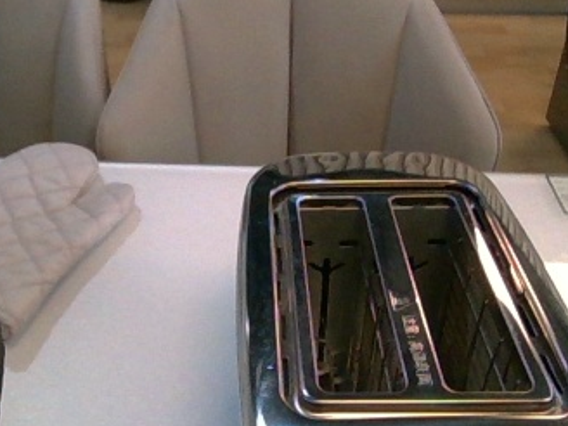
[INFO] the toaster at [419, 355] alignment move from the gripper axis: right 7.5 cm, down 14.4 cm
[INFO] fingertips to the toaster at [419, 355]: 22.0 cm
